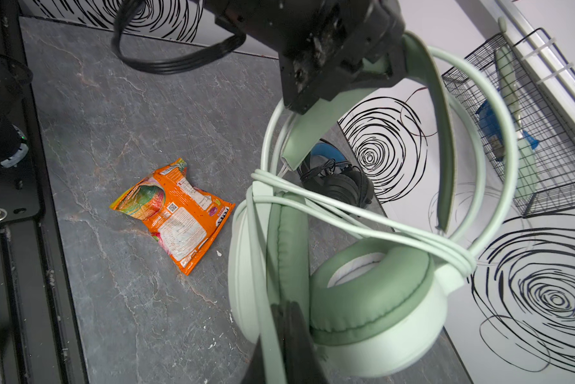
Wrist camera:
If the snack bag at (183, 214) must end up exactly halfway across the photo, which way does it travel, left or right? right
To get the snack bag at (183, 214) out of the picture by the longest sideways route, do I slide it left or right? right
